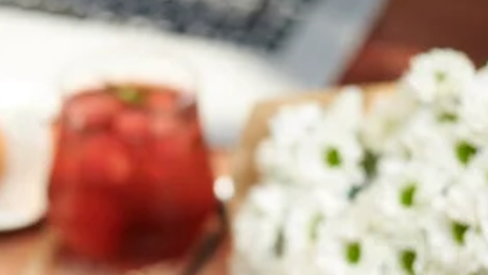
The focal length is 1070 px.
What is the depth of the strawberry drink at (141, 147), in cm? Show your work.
Opposite edges: (128, 52), (128, 268)
Actual size ~ 14.7 cm
Size in pixels = 268 - 52 = 216 px
Depth = focal length * actual size / size in pixels = 1070 * 14.7 / 216 = 72.8 cm
